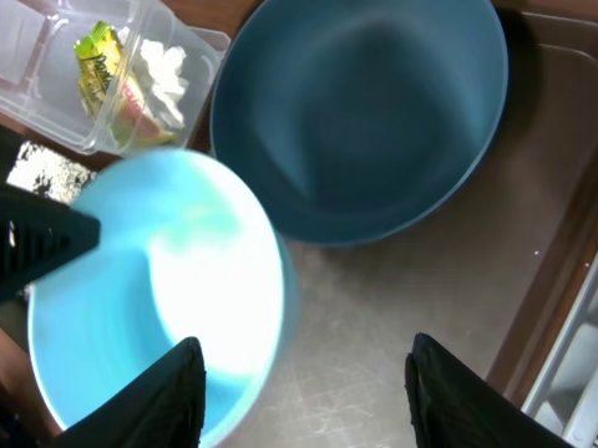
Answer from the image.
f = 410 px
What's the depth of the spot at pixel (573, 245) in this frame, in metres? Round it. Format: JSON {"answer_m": 0.23}
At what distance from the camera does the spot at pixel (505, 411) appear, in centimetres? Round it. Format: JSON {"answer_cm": 6}
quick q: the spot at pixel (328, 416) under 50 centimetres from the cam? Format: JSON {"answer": true}
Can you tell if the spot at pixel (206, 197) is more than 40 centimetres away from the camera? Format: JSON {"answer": false}
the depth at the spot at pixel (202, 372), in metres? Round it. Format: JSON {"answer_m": 0.10}
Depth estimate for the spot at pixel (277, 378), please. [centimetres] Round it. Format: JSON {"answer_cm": 31}
